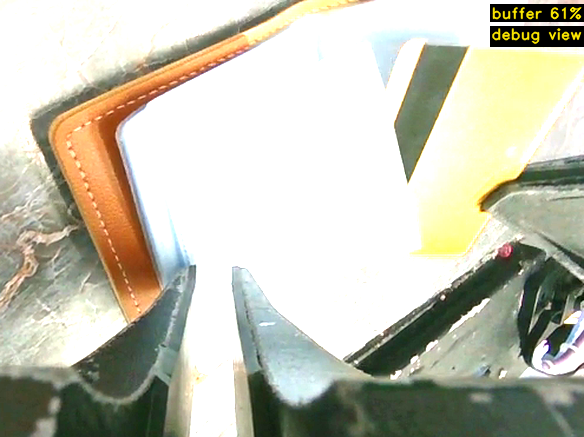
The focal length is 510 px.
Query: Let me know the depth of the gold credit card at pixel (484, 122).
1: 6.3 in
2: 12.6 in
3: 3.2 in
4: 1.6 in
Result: 1
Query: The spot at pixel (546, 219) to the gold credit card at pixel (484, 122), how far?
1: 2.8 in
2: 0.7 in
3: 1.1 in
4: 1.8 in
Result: 4
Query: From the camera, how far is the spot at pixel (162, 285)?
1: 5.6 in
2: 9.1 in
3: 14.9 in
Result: 1
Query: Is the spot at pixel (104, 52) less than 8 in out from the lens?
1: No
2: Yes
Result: 2
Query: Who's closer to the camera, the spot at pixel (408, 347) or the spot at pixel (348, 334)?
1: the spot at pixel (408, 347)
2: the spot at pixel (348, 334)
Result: 2
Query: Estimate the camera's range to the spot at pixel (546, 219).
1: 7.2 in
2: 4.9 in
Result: 1
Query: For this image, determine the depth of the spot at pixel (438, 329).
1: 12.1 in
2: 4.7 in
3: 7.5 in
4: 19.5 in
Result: 1
